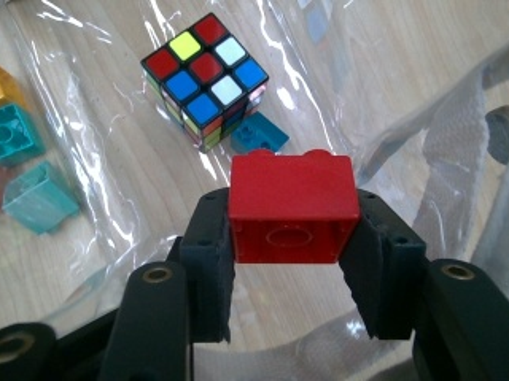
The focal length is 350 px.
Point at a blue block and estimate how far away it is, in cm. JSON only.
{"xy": [40, 202], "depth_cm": 21.7}
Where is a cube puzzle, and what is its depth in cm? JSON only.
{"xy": [205, 78], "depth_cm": 20.6}
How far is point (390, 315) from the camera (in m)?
0.076
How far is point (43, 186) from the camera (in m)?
0.214
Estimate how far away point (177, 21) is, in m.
0.268
